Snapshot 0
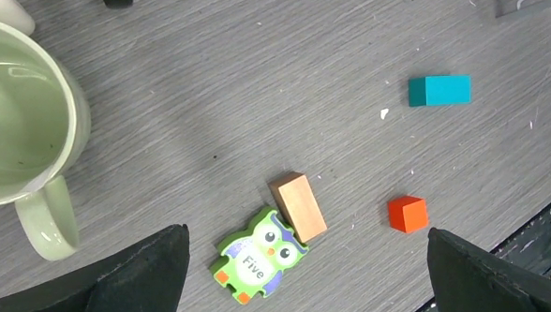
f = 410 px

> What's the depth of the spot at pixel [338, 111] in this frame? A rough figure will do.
346 mm.
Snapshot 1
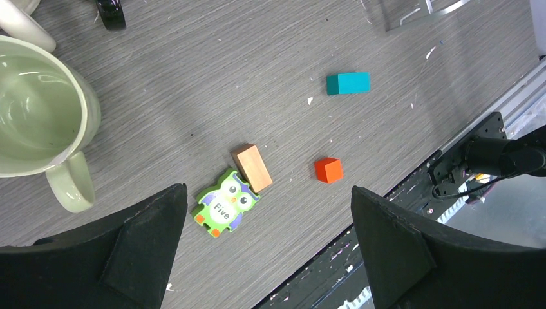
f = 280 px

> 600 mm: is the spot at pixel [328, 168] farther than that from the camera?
No.
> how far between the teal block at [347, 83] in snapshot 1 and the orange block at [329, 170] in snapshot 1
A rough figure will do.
111 mm.
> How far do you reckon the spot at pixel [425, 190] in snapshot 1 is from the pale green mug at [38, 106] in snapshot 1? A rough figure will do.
528 mm.
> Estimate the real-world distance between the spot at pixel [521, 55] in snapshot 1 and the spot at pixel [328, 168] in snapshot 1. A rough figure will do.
498 mm.
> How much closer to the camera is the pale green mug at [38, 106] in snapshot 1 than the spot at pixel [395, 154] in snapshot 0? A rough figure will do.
121 mm.
